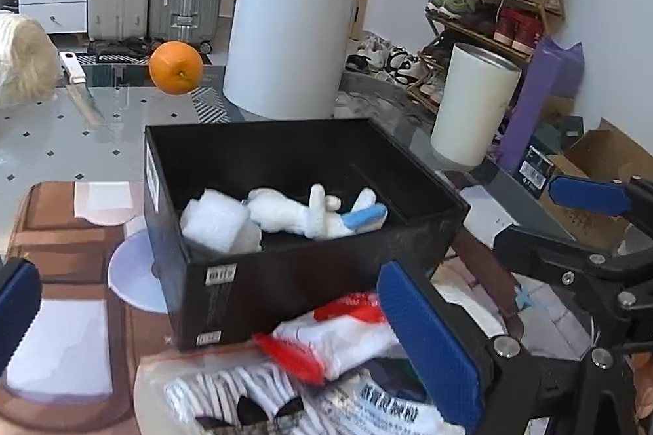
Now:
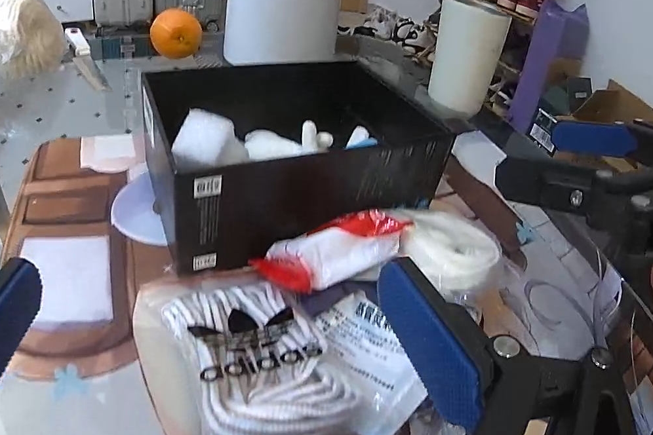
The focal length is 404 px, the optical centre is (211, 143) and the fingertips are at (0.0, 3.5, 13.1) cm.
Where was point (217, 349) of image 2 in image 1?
out of view
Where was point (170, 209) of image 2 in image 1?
[177, 290]
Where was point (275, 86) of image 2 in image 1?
[284, 145]
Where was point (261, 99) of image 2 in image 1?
[270, 159]
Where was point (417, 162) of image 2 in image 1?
[429, 240]
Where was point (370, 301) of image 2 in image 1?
[376, 384]
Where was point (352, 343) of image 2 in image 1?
[357, 426]
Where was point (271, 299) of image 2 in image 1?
[279, 384]
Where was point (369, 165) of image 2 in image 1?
[383, 246]
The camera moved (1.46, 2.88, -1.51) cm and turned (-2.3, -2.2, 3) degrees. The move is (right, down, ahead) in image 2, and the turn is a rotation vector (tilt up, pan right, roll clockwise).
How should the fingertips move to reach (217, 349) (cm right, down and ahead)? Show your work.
Match in image 1: out of view, so can't triangulate
Depth by eye ~ 13.9 cm
Right of the camera ~ 0.2 cm
Down from the camera ~ 7.9 cm
Offset = (right, down, depth) - fingertips = (0.2, 7.9, 13.9) - (0.0, 3.5, 13.1) = (0.2, 4.4, 0.8) cm
Between the fingers? no
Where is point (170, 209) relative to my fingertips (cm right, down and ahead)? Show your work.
Match in image 1: (177, 290)
Lens distortion: too large to triangulate
Depth by eye ~ 19.3 cm
Right of the camera = (x - centre x) * depth / focal length = (170 - 211) * 19.3 / 404 = -2.0 cm
Down from the camera = (y - centre y) * depth / focal length = (209 - 143) * 19.3 / 404 = 3.2 cm
Offset = (right, down, depth) - fingertips = (-2.0, 3.2, 19.3) - (0.0, 3.5, 13.1) = (-2.0, -0.3, 6.2) cm
Between the fingers? no
